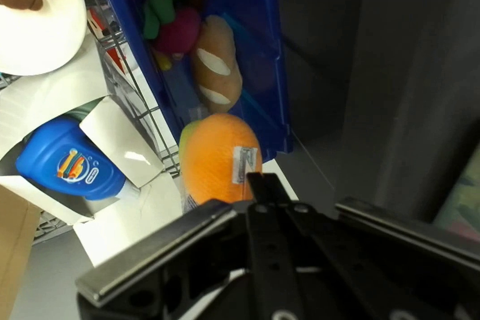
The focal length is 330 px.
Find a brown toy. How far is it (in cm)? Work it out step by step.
Position in the image: (214, 64)
Edge pixels: (192, 68), (235, 60)
Span in pixels = sqrt((235 - 192)^2 + (68 - 60)^2) = 44 px
True span: about 5.4 cm
Depth = focal length * true span / span in pixels = 330 * 5.4 / 44 = 40.5 cm
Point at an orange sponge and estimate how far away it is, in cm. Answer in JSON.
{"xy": [220, 175], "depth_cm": 18.5}
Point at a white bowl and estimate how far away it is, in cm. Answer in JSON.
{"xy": [22, 42], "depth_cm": 33.6}
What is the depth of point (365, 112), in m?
0.218
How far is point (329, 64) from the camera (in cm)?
25.5
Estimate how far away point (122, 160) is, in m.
0.331
